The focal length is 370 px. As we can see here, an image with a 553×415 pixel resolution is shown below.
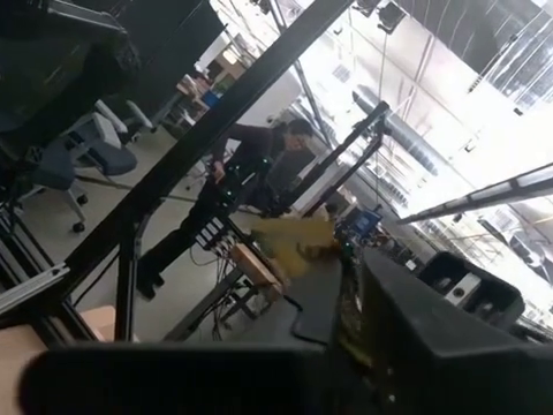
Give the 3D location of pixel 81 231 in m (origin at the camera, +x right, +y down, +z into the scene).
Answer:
(-1.327, 0.161, 2.648)

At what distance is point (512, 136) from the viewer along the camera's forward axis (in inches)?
127.77

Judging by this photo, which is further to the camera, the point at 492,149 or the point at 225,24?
the point at 492,149

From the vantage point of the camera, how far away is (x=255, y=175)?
208.1 cm

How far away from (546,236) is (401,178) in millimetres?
1907

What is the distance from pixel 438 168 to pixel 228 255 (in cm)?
337.4

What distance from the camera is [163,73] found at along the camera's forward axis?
3126 mm

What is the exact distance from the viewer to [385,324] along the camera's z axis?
0.245 ft

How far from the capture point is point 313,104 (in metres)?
4.65

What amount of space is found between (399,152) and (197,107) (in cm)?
289.5

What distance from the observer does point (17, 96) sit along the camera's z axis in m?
2.08

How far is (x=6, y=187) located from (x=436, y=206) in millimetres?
4676

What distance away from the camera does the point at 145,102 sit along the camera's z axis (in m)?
3.14

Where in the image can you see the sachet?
(297, 240)

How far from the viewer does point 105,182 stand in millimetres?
3483

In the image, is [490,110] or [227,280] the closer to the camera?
[227,280]

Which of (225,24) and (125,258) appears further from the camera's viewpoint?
(225,24)

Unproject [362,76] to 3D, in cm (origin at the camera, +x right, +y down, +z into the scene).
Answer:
(106.6, -161.8, 453.7)
